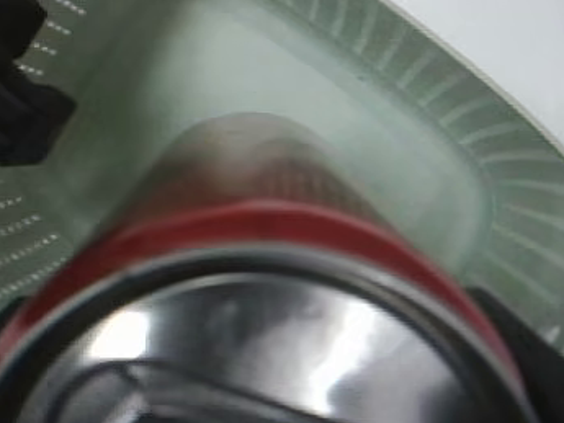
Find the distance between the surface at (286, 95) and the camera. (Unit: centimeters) 33.2
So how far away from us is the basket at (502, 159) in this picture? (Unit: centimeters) 32.1
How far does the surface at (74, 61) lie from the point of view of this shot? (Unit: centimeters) 33.2
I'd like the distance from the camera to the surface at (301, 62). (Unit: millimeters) 330
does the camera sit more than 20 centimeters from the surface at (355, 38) yep
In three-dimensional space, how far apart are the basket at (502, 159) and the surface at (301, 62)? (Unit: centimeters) 9.0
